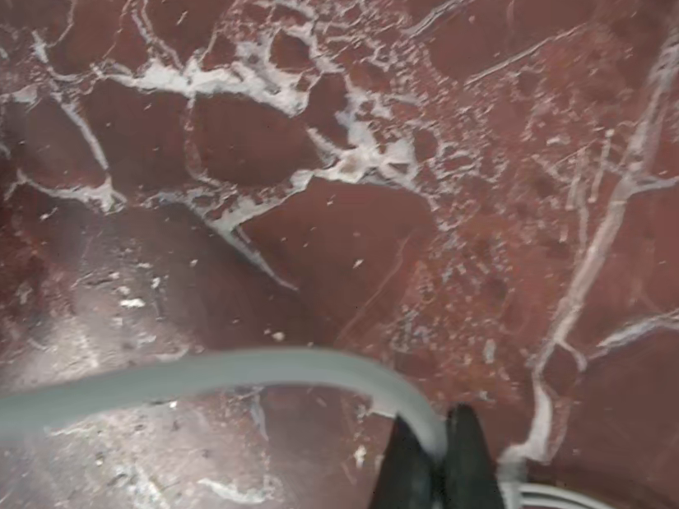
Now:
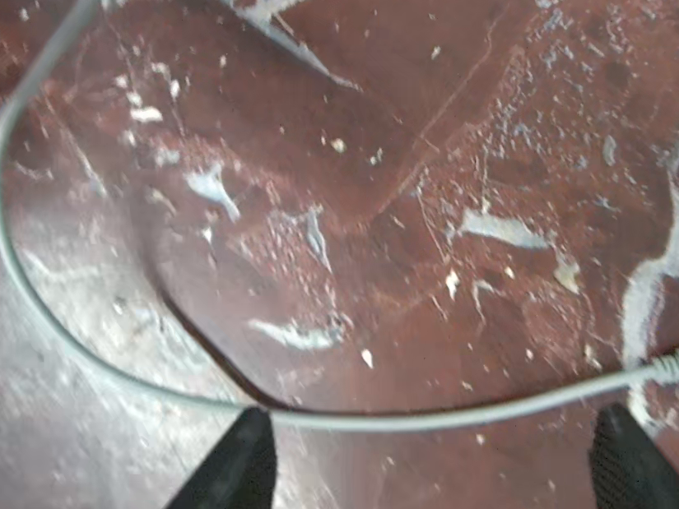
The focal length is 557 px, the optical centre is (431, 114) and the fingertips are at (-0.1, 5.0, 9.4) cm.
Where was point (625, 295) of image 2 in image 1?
[495, 474]
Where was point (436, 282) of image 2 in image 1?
[348, 454]
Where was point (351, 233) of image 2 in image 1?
[284, 409]
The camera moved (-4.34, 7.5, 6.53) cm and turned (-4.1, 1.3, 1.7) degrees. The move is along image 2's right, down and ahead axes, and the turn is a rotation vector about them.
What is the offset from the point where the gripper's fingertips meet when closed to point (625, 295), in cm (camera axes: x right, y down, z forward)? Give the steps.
Match in image 1: (495, 474)
Lens distortion: small
With the camera's turn undone = (495, 474) rotated by (4.1, -1.3, -1.7) degrees = (489, 417)
Parallax in x = 489 - 625 = -136 px
Pixels from centre = 489 - 431 = 58 px
Depth = (focal length * move right - pixels from centre * move ahead) / parallax = (557 * (-4.34) - 58 * 6.53) / (-136) = (-2417.38 - 378.74) / (-136) = -2796.12 / (-136) = 20.6 cm
Right of the camera ~ 7.2 cm
Down from the camera ~ 6.3 cm
Offset = (right, down, depth) - fingertips = (7.2, 6.3, 20.6) - (-0.1, 5.0, 9.4) = (7.3, 1.3, 11.2) cm
Between the fingers? no
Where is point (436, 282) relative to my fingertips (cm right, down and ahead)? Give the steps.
Match in image 1: (348, 454)
Lens distortion: small, but non-square pixels can throw off triangulation
Estimated depth ~ 20.9 cm
Right of the camera ~ 0.2 cm
Down from the camera ~ 5.9 cm
Offset = (right, down, depth) - fingertips = (0.2, 5.9, 20.9) - (-0.1, 5.0, 9.4) = (0.3, 0.9, 11.5) cm
Between the fingers? no
